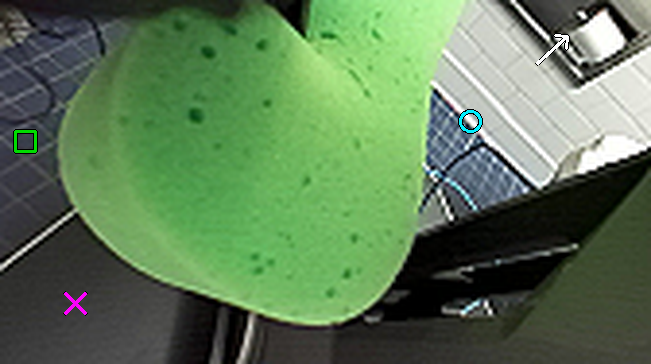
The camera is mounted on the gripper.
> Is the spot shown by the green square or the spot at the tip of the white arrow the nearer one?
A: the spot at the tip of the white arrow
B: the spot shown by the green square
B: the spot shown by the green square
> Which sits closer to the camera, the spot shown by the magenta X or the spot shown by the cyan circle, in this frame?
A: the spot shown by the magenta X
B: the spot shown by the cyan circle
A: the spot shown by the magenta X
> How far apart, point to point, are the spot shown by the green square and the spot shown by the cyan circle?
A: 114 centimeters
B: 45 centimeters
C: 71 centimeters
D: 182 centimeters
A: 114 centimeters
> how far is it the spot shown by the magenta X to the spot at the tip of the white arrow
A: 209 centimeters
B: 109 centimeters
B: 109 centimeters
